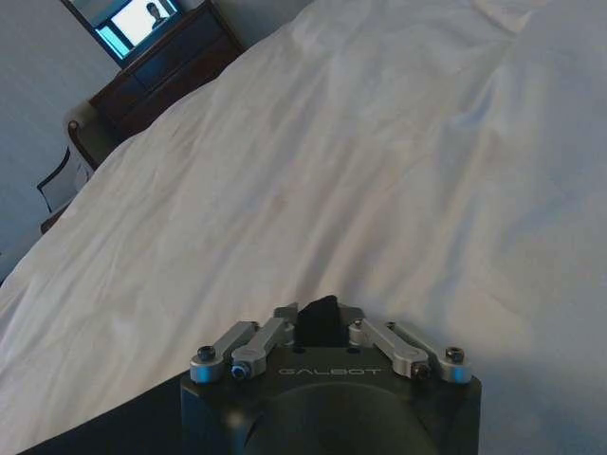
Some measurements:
[request] What depth would a depth sensor at the camera report for the point at (132, 404)?
[reply] 26 centimeters
[request] Which of the point at (399, 58) and the point at (49, 95) is the camera farther from?
[reply] the point at (49, 95)
[request] How far does the camera sit from the point at (408, 51)?
[reply] 43 centimeters
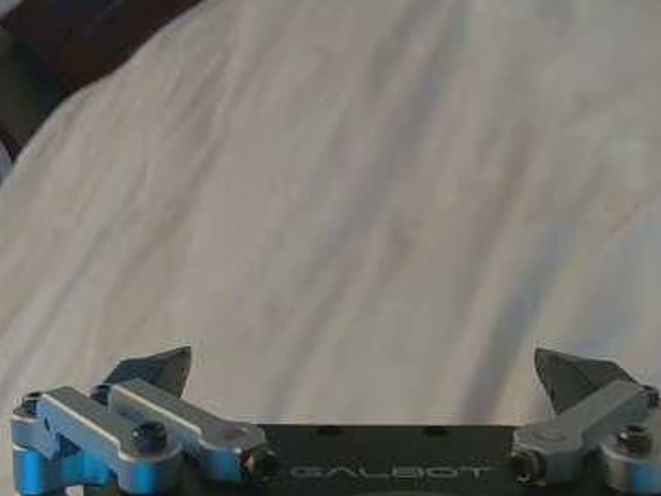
[request] What depth would a depth sensor at the camera report for the point at (278, 293)?
[reply] 45 centimeters
[request] Which of the point at (261, 404) and the point at (69, 4) is the camera farther from?
[reply] the point at (69, 4)
[request] How far does the camera sit from the point at (256, 358)?
[reply] 41 centimeters
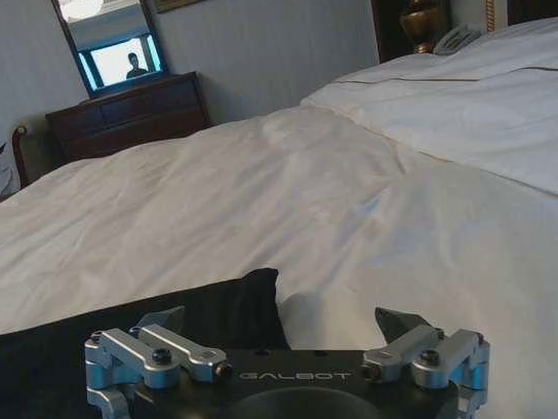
[request] What depth would a depth sensor at the camera report for the point at (210, 191)?
[reply] 72 centimeters
[request] Which of the point at (362, 3) and the point at (256, 303) is the camera farther from?
[reply] the point at (362, 3)
[request] How far does the camera sit from the point at (481, 22)?
[reply] 216 centimeters
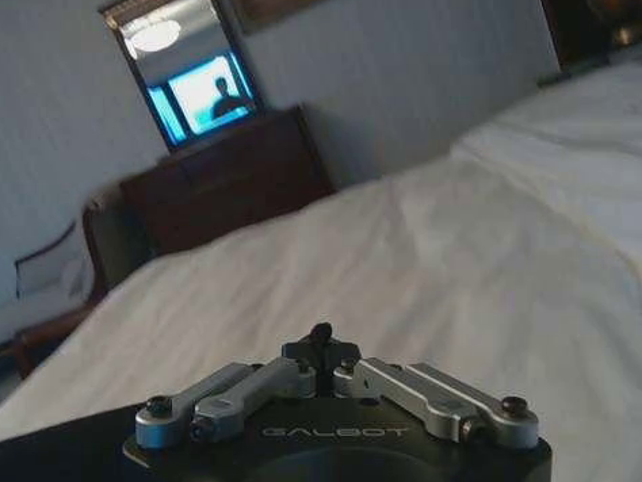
[request] What depth would a depth sensor at the camera report for the point at (3, 100)?
[reply] 339 centimeters
[request] Which of the point at (253, 146) and the point at (608, 371) is the camera farther from?
[reply] the point at (253, 146)
[request] How far does the camera sit from the point at (18, 255)?
[reply] 370 centimeters
